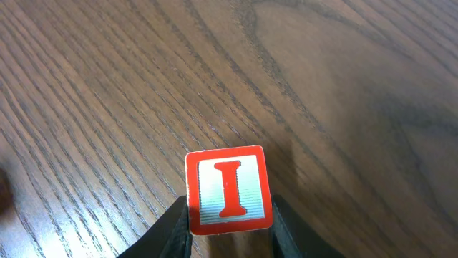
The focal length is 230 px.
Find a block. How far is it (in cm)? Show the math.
Position in the image: (230, 203)
Edge pixels: (224, 149), (232, 232)
Apparent size = √((232 - 224)² + (232 - 149)²) = 83 px
Actual size ≈ 3.0 cm
Distance = focal length × actual size / apparent size = 230 × 3.0 / 83 = 8.3 cm
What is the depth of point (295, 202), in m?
0.109
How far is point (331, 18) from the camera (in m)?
0.138
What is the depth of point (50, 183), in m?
0.112
